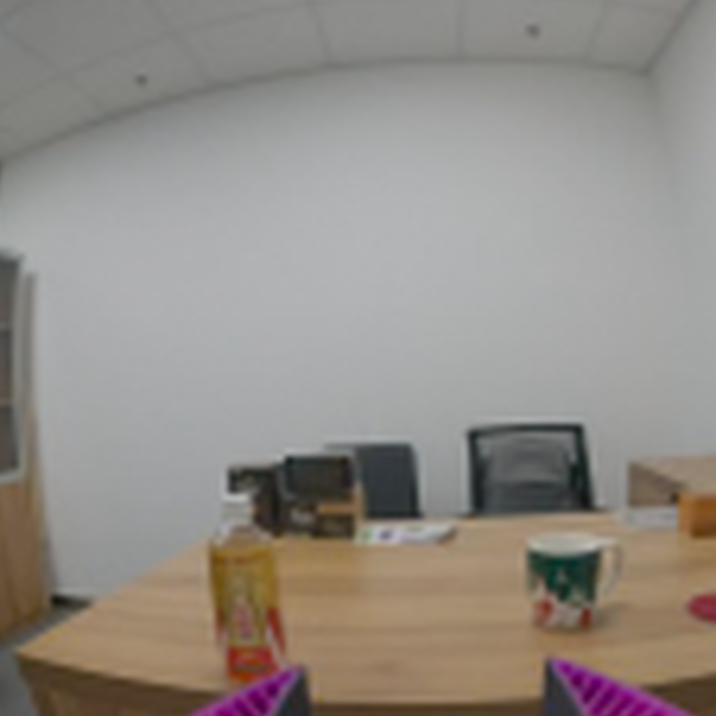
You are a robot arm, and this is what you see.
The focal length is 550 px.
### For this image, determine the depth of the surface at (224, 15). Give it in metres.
1.87

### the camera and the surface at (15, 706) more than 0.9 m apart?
Yes

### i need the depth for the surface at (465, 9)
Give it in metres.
1.92

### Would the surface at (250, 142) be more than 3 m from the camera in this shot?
No

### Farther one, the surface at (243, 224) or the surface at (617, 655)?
surface at (243, 224)

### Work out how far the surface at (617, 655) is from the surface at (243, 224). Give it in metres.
2.23

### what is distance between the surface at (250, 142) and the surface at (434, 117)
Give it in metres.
0.82

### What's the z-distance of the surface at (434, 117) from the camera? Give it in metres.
2.30

